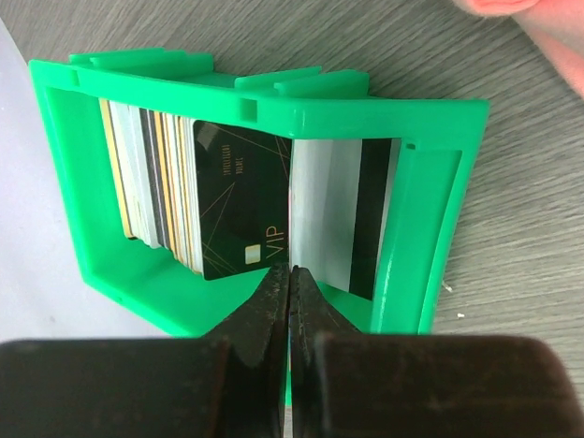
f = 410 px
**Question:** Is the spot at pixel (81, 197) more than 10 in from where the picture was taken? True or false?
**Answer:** false

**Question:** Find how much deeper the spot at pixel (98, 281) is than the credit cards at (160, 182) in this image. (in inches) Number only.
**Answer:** 1.2

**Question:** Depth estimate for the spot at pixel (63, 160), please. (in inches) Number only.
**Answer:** 7.5

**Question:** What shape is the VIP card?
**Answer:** Rectangular with rounded corners

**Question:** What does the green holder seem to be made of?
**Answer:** Plastic

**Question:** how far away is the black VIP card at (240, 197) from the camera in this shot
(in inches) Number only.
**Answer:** 7.4

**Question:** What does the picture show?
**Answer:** A green holder filled with upright cards, including a black one marked VIP, sits on a grey wood-grain surface with dark gripper fingers in front of it.

